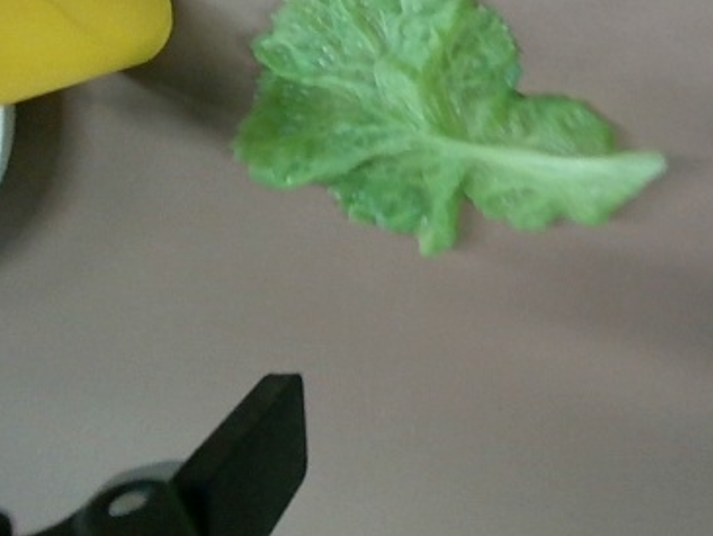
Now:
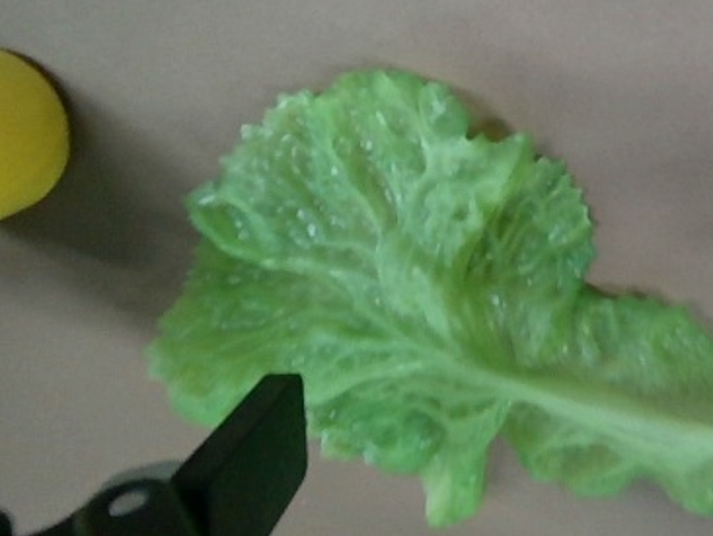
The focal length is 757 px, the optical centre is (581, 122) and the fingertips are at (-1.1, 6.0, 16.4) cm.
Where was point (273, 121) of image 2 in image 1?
out of view
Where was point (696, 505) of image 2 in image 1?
[587, 214]
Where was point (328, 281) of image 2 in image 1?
[345, 92]
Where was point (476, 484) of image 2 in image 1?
[449, 223]
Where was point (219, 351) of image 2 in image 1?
[278, 141]
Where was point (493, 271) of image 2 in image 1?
[452, 82]
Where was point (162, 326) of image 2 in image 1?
[240, 128]
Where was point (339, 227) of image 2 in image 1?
[350, 56]
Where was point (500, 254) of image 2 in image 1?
[456, 71]
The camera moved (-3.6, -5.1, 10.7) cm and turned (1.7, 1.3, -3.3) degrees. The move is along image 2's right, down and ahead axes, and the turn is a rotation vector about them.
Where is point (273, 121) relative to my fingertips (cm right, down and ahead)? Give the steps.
In image 1: out of view, so can't triangulate
Depth ~ 19.8 cm
Right of the camera = (x - centre x) * depth / focal length = (273 - 581) * 19.8 / 757 = -8.1 cm
Down from the camera = (y - centre y) * depth / focal length = (121 - 122) * 19.8 / 757 = 0.0 cm
Offset = (right, down, depth) - fingertips = (-8.1, 0.0, 19.8) - (-1.1, 6.0, 16.4) = (-7.0, -6.0, 3.4) cm
Between the fingers? no
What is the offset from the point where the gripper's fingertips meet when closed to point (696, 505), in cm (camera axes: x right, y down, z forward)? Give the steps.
In image 1: (587, 214)
Lens distortion: small
Without the rotation = (587, 214) rotated by (-1.7, -1.3, 3.3) degrees = (564, 237)
Parallax in y = 237 - 505 = -268 px
Pixels from centre = 237 - 122 = 115 px
Depth = (focal length * move down - pixels from centre * move ahead) / parallax = (757 * (-5.1) - 115 * 10.7) / (-268) = (-3860.7 - 1230.5) / (-268) = -5091.2 / (-268) = 19.0 cm
Right of the camera = (x - centre x) * depth / focal length = (696 - 581) * 19.0 / 757 = 2.9 cm
Down from the camera = (y - centre y) * depth / focal length = (505 - 122) * 19.0 / 757 = 9.6 cm
Offset = (right, down, depth) - fingertips = (2.9, 9.6, 19.0) - (-1.1, 6.0, 16.4) = (4.0, 3.6, 2.6) cm
Between the fingers? no
